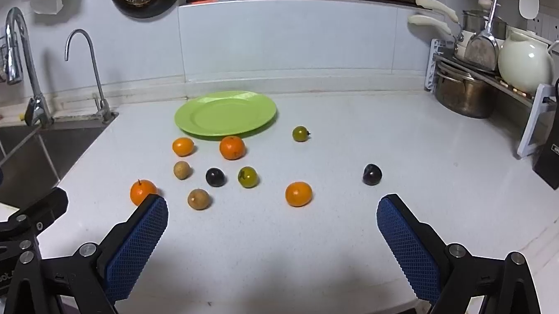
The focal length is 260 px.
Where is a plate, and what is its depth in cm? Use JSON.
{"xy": [202, 131], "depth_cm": 47.0}
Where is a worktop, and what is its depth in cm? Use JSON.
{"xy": [310, 257], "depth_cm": 24.3}
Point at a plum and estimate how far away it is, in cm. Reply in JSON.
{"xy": [372, 174], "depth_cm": 33.2}
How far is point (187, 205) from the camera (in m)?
0.317
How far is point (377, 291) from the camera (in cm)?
19.4
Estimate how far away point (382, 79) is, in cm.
67.3
